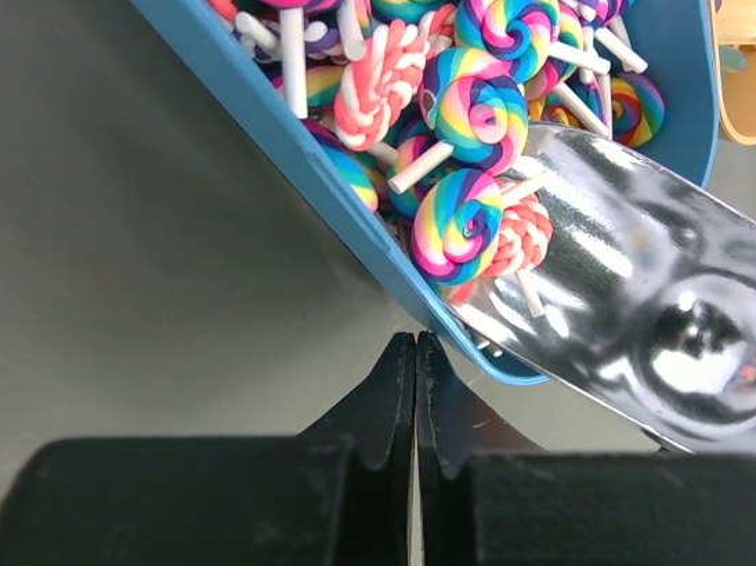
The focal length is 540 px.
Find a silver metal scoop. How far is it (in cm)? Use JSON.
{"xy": [687, 319], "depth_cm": 14.3}
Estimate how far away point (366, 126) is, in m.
0.109
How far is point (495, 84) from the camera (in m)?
0.114
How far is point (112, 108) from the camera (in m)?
0.103
